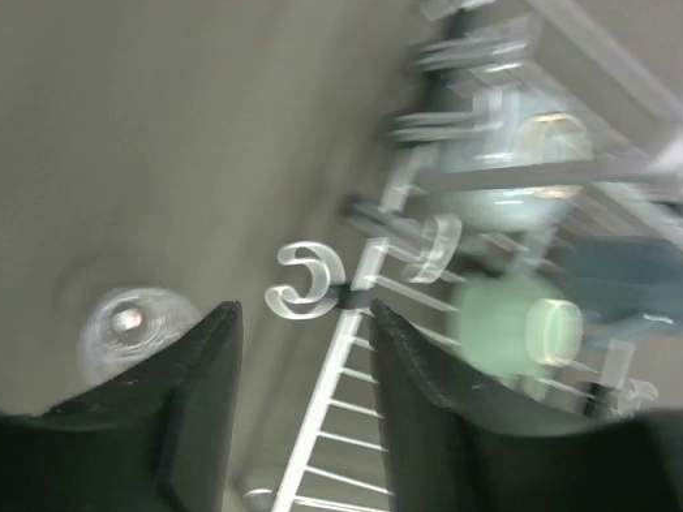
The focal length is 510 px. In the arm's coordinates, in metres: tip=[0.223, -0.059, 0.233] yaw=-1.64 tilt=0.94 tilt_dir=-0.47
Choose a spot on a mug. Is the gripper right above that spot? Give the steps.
Mug: at (536, 132)
Going straight down, the gripper lands at: (156, 267)
Gap right in the picture ≈ 0.193 m
Gap up in the picture ≈ 0.083 m
Picture right, in the arm's axes = (cos(yaw), sin(yaw)) = (cos(-1.64), sin(-1.64)) = (-0.069, -0.998)
Picture up, in the arm's axes = (-sin(yaw), cos(yaw)) = (0.998, -0.069)
Move = gap right × picture right + gap up × picture up = 0.193 × (-0.069, -0.998) + 0.083 × (0.998, -0.069) = (0.070, -0.198) m
Target = tip + move = (0.223, -0.059) + (0.070, -0.198) = (0.293, -0.257) m
Distance to move = √(0.070² + (-0.198)²) = 0.210 m
Lined up (within 0.02 m)? 0.210 ≥ 0.02, so no
